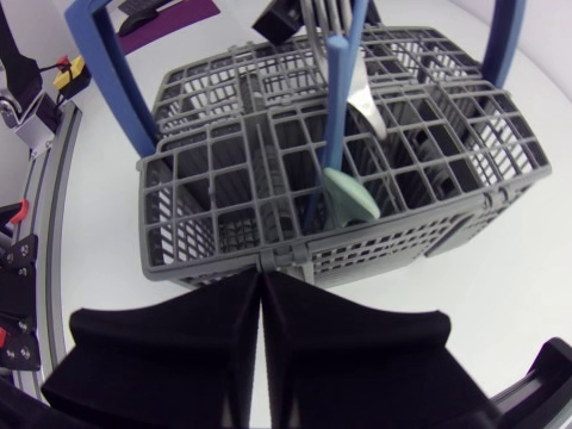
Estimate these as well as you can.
**Question:** How far does the surface at (493, 225) lie from the point of view of this shot (centimetres)? Roughly is fine. Tell me briefly.
**Answer:** The surface at (493, 225) appears at a camera distance of 21cm.

**Question:** How far away from the viewer does the surface at (260, 101) sit (centimetres)? Roughly is fine. Use a full sentence.
**Answer:** From the viewpoint of this photo, the surface at (260, 101) is 13cm away.

**Question:** Of the surface at (437, 306) and the surface at (235, 12), which lies nearer to the camera? Use a full sentence.
**Answer:** Of the surface at (235, 12) and the surface at (437, 306), the one nearer the lens is the surface at (437, 306).

**Question:** From the camera, how far is the surface at (391, 32) (centimetres)? Roughly is fine. Use a full sentence.
**Answer:** The estimated depth of the surface at (391, 32) from the camera is 15cm.

**Question:** i need the depth for the surface at (168, 288)
Measure in centimetres. Roughly is fine. Tell me briefly.
**Answer:** The camera depth at the surface at (168, 288) is 22cm.

**Question:** So how far away from us is the surface at (443, 212) in this picture (centimetres)? Roughly is fine. Tell me briefly.
**Answer:** The camera depth at the surface at (443, 212) is 10cm.

